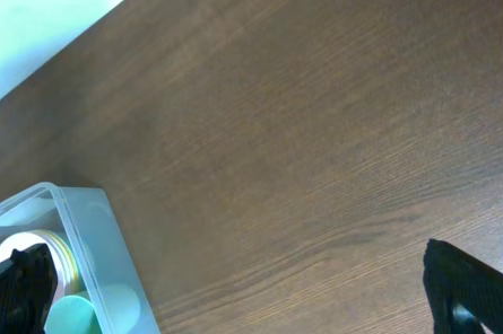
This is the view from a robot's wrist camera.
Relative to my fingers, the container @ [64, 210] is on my left.
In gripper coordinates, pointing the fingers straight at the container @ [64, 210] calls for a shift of 181mm left and 173mm down.
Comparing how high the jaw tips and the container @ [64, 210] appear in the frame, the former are lower.
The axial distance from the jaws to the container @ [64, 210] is 250mm.
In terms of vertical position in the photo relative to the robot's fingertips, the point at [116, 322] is further down.
